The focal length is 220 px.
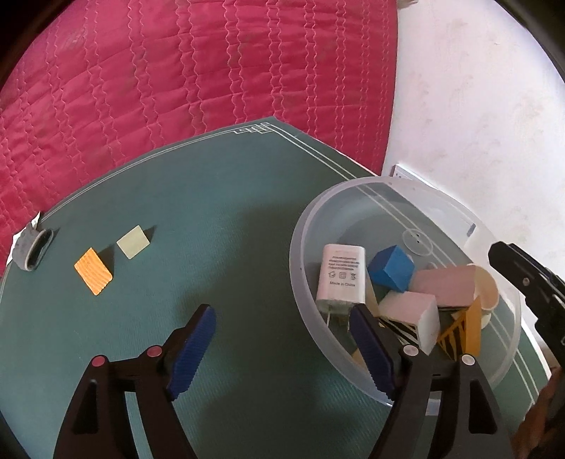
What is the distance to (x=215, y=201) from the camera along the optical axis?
24.3cm

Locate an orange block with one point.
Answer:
(93,270)

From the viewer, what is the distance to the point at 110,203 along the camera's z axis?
0.848 ft

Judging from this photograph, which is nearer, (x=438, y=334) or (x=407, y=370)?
(x=407, y=370)

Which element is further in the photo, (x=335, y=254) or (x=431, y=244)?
(x=431, y=244)

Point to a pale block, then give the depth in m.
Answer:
(134, 242), 0.182 m

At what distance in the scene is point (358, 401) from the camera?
0.354ft

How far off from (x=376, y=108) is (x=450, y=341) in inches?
29.27

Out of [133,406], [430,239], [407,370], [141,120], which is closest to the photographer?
[407,370]

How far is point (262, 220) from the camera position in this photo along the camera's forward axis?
0.717 feet

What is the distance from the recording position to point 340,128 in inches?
22.73

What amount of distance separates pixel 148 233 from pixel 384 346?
0.792 ft

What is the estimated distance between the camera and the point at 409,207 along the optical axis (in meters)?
0.227

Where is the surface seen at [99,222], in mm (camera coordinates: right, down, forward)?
(-266, -37, 229)

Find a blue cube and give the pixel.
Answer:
(390, 269)

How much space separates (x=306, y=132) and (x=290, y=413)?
2.004 ft

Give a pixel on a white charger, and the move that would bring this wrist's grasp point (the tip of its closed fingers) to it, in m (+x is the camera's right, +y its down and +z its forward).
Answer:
[340, 279], offset (0.035, -0.016, -0.001)

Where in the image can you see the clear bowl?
(300,282)

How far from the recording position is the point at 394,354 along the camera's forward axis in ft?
0.223

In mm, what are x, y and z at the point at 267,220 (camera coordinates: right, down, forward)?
(-17, -27, 218)

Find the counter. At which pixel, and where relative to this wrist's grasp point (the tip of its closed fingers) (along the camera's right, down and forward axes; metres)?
[247,219], offset (-0.037, -0.064, 0.089)

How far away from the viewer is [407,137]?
0.649 metres

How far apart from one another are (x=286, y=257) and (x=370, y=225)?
9.3cm
